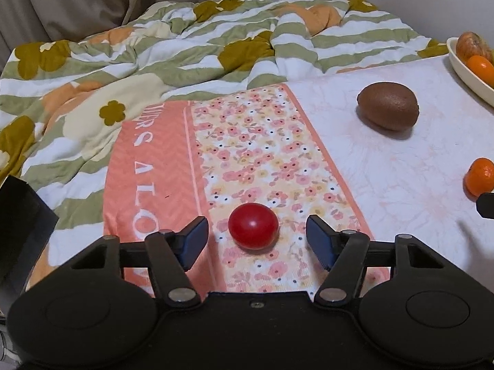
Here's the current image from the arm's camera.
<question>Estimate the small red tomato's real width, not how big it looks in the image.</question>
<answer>34 mm</answer>
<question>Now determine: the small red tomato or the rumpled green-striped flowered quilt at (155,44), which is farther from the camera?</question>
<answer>the rumpled green-striped flowered quilt</answer>
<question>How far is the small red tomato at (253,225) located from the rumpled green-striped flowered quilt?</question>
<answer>748 mm</answer>
